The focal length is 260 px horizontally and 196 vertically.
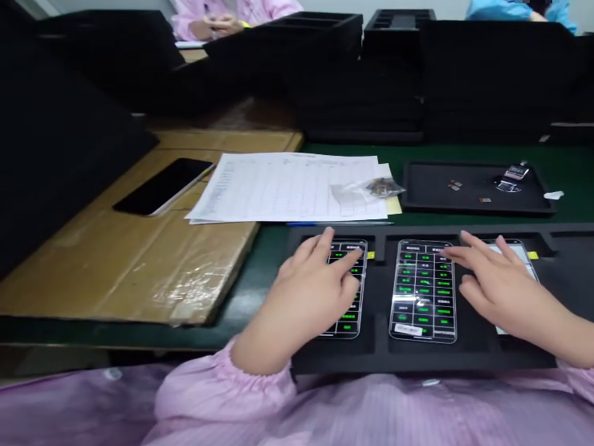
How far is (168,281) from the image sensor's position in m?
0.404

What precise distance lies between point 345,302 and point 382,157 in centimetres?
39.6

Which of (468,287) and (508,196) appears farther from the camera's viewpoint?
(508,196)

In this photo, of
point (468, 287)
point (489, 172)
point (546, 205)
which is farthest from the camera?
point (489, 172)

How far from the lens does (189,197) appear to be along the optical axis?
1.644 ft

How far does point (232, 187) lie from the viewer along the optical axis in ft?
1.612

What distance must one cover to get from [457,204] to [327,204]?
0.217 meters

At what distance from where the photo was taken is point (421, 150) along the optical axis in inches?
18.87

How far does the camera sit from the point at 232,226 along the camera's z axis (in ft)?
1.442

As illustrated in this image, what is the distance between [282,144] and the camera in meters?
0.546

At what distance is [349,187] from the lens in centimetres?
44.6

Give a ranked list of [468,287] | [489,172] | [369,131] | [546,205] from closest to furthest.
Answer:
[468,287]
[546,205]
[489,172]
[369,131]

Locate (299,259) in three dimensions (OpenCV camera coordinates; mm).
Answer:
(5, 49, 283)

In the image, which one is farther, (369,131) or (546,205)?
(369,131)

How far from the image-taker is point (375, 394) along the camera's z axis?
20.8 centimetres

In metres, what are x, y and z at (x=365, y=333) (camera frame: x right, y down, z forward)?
(0.074, 0.160, 0.274)

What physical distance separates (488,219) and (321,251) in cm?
27.7

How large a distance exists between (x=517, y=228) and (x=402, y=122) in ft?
1.193

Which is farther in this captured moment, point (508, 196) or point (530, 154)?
point (530, 154)

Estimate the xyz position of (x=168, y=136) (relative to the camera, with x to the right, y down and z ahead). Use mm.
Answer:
(-254, -243, 662)

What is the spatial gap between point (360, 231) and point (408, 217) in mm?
94

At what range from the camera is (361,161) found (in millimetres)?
492

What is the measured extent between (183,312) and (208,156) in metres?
0.367
